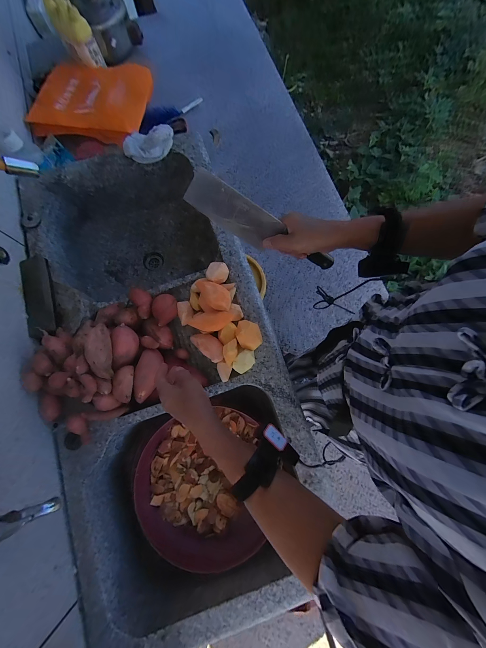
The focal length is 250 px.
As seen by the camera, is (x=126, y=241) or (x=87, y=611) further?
(x=126, y=241)

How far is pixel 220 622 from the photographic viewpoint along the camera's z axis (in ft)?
1.49

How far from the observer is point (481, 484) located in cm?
14.1

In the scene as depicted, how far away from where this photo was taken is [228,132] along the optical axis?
1631 millimetres

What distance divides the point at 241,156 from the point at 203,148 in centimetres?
104.7

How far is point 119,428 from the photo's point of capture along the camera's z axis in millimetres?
549

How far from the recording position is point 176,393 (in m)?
0.38

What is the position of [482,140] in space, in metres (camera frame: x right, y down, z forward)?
(1.758, -1.340, 1.822)

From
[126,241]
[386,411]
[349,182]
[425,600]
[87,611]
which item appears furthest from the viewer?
[349,182]

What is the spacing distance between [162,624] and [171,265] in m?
0.92

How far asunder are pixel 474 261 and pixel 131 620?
0.80 m

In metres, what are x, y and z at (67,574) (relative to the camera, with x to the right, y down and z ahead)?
(-0.337, 0.483, 0.465)

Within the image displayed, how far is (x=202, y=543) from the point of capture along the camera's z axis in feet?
1.94

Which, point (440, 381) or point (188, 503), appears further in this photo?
point (188, 503)

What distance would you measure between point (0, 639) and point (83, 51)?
5.073ft

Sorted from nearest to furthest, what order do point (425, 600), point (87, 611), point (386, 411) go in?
1. point (425, 600)
2. point (386, 411)
3. point (87, 611)

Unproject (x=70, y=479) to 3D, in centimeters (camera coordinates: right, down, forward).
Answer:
(-36.3, 32.9, 51.5)

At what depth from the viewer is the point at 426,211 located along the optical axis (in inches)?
13.78

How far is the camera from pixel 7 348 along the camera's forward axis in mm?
513

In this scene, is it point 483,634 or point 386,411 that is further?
point 386,411

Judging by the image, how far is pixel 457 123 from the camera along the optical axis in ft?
6.02

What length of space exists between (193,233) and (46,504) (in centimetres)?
80.7

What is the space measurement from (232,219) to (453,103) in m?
2.54
